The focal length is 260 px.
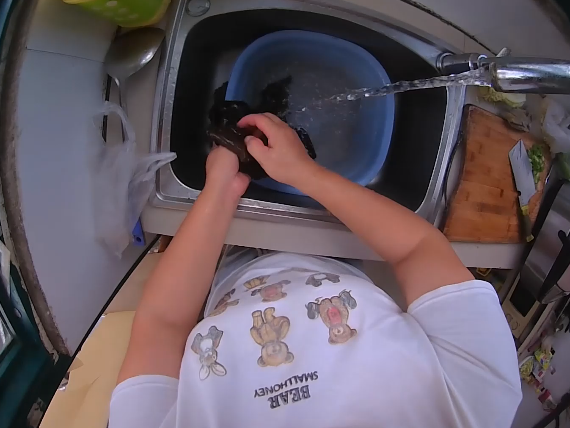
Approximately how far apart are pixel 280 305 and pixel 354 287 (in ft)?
0.269

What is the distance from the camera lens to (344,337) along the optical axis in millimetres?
224

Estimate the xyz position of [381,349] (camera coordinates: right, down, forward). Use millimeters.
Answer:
(87, 120, 197)

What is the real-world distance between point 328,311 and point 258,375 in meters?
0.093

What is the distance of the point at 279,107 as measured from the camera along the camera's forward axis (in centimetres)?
50.8

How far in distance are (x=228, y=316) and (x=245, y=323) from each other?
0.073 feet

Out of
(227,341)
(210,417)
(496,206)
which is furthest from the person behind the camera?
(496,206)

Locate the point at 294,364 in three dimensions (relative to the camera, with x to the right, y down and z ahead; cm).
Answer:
(0.9, 13.4, 20.5)

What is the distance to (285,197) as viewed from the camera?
465 millimetres

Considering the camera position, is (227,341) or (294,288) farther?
(294,288)

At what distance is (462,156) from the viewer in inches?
16.02

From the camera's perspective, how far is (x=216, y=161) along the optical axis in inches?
13.93

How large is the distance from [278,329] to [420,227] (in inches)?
9.06

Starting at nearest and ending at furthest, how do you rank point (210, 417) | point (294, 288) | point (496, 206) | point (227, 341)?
1. point (210, 417)
2. point (227, 341)
3. point (294, 288)
4. point (496, 206)

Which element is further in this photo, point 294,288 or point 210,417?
point 294,288

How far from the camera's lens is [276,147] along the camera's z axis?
0.340 metres

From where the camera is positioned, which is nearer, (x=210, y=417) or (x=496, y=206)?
(x=210, y=417)

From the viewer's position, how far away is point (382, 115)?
0.475 meters

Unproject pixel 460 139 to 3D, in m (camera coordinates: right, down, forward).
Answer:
(0.326, -0.139, 0.388)

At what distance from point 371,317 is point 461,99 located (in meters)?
0.422

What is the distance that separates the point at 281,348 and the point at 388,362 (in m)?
0.098

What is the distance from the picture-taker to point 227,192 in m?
0.355

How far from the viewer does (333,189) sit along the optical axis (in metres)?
0.344
